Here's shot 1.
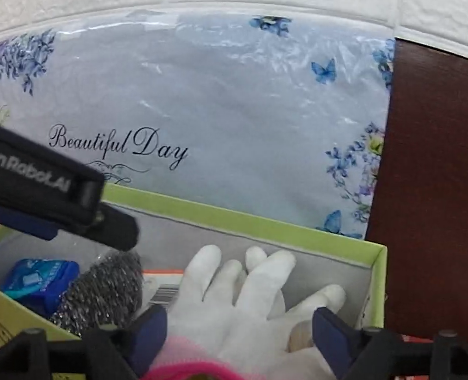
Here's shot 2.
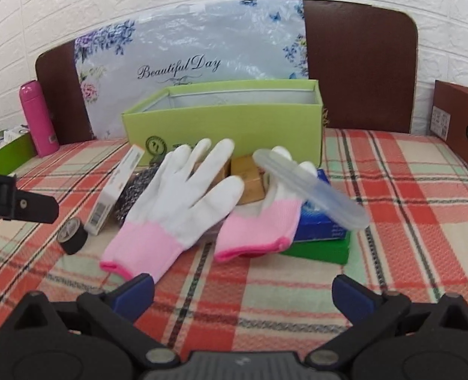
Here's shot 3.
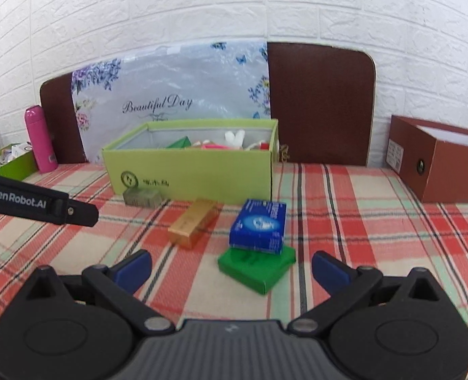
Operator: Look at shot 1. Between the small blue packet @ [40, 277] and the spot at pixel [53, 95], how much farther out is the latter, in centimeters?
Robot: 9.5 cm
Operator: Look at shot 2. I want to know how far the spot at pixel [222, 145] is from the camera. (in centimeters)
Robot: 27.6 cm
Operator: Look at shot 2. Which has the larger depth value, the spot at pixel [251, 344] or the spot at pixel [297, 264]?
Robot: The spot at pixel [297, 264]
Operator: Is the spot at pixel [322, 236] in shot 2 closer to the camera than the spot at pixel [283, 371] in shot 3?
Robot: No
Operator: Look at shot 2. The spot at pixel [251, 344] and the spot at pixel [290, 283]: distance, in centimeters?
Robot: 6.2 cm
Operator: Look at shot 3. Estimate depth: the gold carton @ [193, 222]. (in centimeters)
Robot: 29.8 cm
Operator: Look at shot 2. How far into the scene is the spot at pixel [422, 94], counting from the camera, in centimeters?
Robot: 43.1 cm
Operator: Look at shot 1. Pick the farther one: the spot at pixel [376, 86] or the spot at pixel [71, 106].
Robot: The spot at pixel [71, 106]
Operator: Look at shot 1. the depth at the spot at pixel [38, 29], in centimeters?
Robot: 32.1 cm
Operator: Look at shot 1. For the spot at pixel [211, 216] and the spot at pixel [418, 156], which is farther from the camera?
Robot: The spot at pixel [211, 216]
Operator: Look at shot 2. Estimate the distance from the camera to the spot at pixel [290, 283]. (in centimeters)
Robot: 20.7 cm
